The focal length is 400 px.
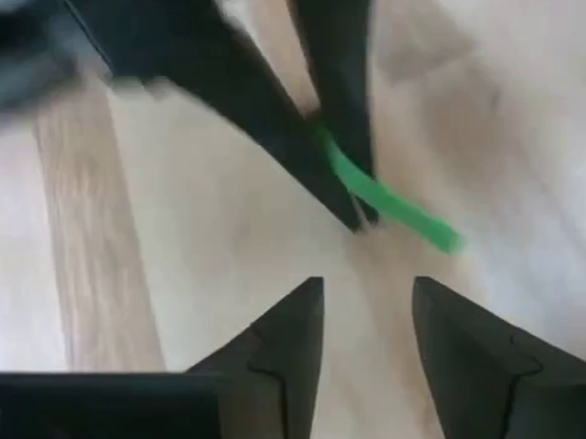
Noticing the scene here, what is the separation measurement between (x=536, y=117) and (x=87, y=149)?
0.697 ft

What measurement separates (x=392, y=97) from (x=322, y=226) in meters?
0.063

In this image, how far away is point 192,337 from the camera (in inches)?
6.69

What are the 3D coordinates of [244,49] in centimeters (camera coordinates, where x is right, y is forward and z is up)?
(-1.1, 9.5, 3.9)

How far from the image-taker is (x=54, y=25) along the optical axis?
104mm

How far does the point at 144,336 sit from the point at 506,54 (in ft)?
0.629

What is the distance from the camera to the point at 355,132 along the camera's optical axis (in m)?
0.112

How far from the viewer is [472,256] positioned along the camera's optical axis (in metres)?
0.141

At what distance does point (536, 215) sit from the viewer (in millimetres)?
136

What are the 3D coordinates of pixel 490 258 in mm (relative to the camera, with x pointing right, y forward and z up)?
(71, 138, -14)

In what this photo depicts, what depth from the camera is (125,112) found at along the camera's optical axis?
218mm

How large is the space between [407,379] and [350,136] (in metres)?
0.087

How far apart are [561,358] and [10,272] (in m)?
0.239

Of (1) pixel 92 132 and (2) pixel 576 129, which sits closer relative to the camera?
(2) pixel 576 129

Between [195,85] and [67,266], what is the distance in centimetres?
14.6

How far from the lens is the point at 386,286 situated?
0.487 feet

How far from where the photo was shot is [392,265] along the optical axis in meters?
0.150

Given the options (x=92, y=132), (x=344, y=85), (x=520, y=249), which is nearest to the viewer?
(x=344, y=85)

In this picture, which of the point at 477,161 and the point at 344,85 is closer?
the point at 344,85

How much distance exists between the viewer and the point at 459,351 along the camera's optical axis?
0.240 feet

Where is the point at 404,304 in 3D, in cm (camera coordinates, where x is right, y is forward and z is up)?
(4.1, 14.4, -3.1)

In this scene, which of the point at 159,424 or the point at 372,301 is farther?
the point at 372,301

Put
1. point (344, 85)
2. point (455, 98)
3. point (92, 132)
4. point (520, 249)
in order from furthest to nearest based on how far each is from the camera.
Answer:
point (92, 132) → point (455, 98) → point (520, 249) → point (344, 85)
